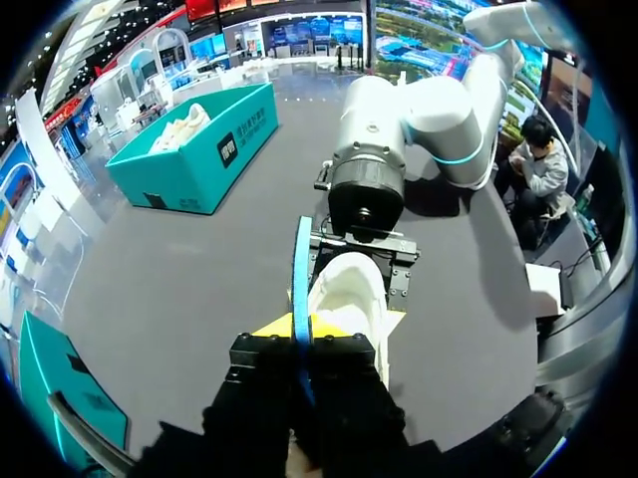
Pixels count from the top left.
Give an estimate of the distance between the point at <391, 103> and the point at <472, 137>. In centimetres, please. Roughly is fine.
12 centimeters

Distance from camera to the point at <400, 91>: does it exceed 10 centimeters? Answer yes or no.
yes

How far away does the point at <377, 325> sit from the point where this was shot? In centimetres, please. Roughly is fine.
15 centimeters

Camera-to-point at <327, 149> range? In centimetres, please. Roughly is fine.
45 centimeters

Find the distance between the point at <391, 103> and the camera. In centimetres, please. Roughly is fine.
23 centimeters

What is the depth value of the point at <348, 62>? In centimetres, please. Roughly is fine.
413 centimeters

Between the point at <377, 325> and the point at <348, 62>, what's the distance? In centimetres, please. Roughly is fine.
630 centimeters

